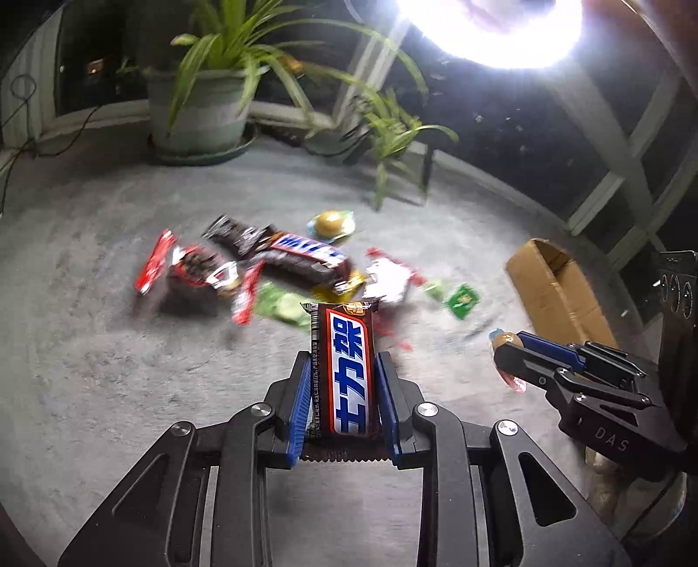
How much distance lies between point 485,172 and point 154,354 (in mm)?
712

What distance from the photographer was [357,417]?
10.1 centimetres

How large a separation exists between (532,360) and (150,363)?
233mm

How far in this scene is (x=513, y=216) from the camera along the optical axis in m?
0.50

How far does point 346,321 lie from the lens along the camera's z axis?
11.8 cm

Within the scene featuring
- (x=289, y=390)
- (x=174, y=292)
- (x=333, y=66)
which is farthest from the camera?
(x=333, y=66)

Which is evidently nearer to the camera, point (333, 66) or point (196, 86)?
point (196, 86)

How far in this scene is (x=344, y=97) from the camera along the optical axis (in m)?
0.37

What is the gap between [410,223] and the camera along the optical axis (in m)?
0.31

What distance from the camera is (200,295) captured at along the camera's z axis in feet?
0.54

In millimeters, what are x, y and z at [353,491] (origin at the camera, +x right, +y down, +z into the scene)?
(6, 123, 130)

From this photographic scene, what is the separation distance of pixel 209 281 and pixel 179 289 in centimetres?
3.4

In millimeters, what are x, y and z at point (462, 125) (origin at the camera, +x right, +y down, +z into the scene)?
(250, -349, 453)

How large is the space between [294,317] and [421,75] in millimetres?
324

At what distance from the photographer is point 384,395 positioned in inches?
3.58

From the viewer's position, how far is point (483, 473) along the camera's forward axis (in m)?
0.06

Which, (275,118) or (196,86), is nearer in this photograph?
(196,86)

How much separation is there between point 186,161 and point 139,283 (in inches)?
6.99

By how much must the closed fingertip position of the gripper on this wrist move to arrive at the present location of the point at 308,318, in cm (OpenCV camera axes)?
(-2.6, -1.4, 6.2)

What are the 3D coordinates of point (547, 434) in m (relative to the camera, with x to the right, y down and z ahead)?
(0.217, 0.155, 0.195)

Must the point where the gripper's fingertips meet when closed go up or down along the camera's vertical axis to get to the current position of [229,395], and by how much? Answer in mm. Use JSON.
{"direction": "down", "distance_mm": 29}

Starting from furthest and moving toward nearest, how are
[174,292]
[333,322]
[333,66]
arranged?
[333,66] → [174,292] → [333,322]

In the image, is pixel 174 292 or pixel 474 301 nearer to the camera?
pixel 174 292

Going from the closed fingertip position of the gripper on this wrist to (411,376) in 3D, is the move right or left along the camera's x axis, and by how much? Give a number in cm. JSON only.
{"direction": "right", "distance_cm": 5.1}

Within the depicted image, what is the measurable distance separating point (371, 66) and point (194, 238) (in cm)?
36.7

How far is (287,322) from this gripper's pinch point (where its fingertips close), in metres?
0.07

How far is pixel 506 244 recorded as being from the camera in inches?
15.54
